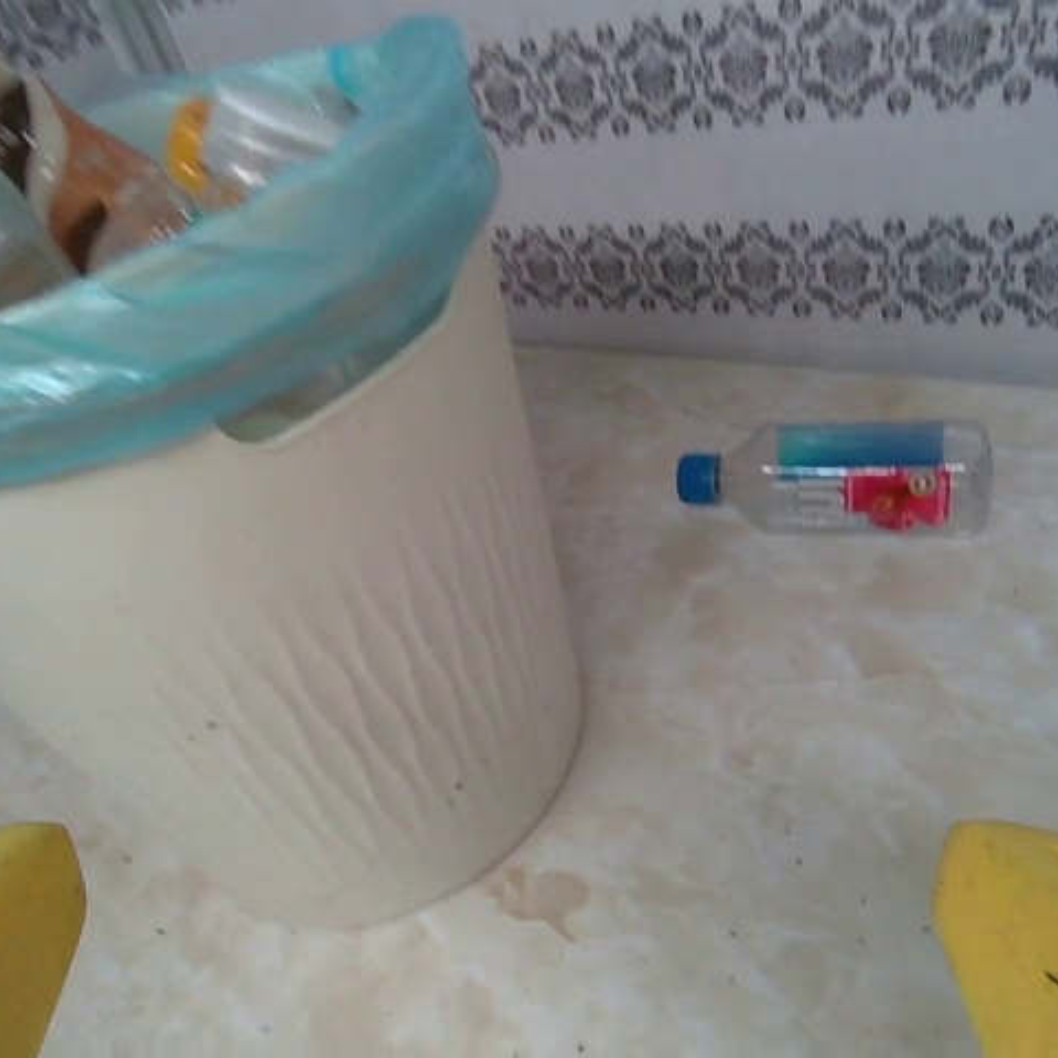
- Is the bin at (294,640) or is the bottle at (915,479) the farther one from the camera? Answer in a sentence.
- Between the bin at (294,640) and the bottle at (915,479), the object deeper in the scene is the bottle.
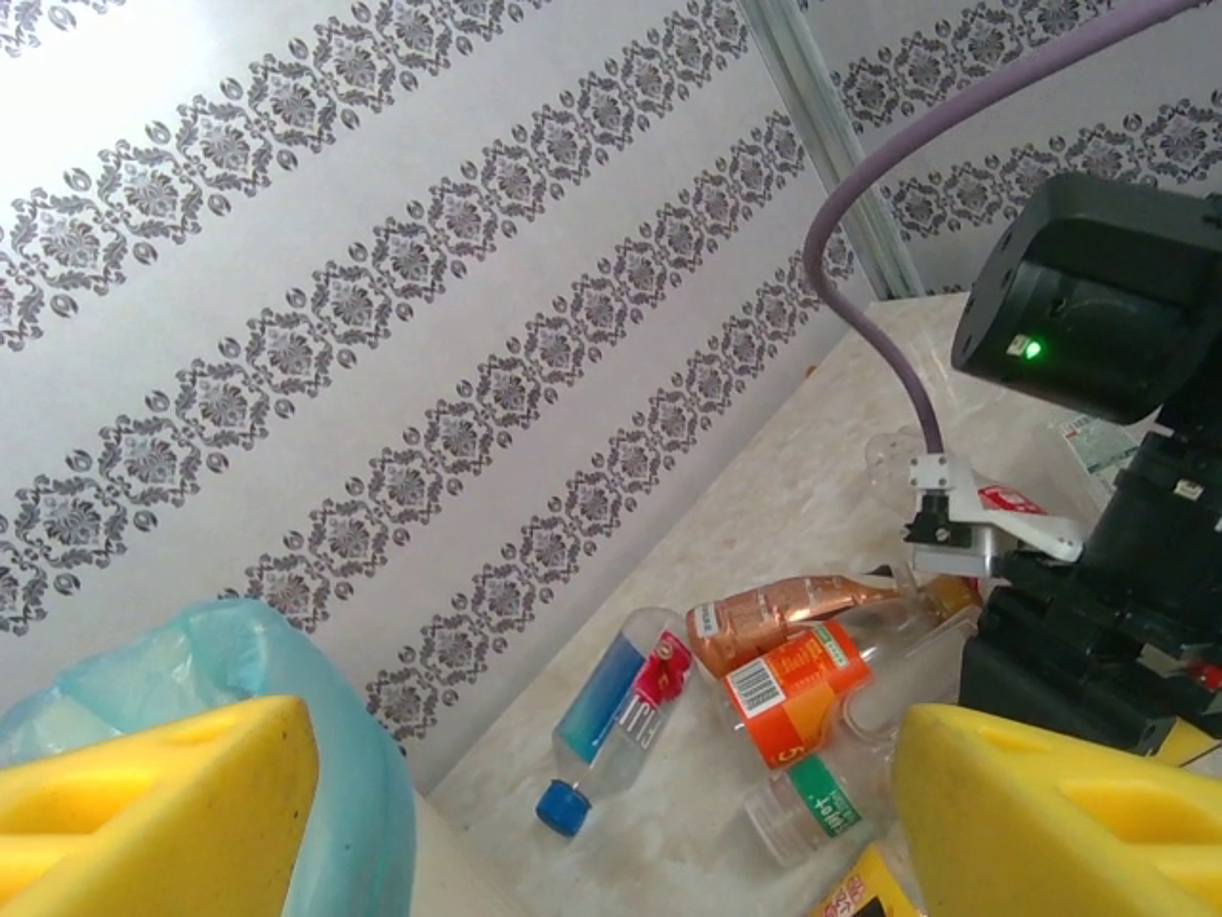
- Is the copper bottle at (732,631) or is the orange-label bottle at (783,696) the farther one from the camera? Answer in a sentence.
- Between the copper bottle at (732,631) and the orange-label bottle at (783,696), the object deeper in the scene is the copper bottle.
